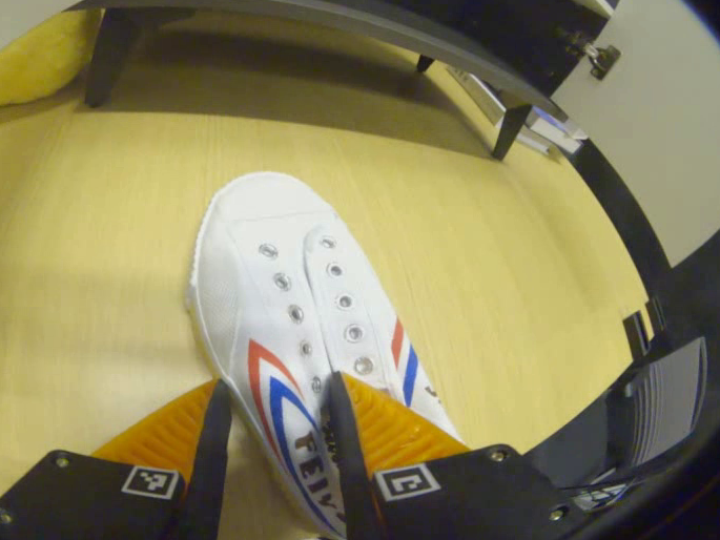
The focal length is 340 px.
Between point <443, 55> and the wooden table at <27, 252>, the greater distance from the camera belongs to point <443, 55>.
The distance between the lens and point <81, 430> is 0.105m.
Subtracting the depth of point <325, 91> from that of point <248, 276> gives -0.169m.
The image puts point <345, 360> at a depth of 0.159m.
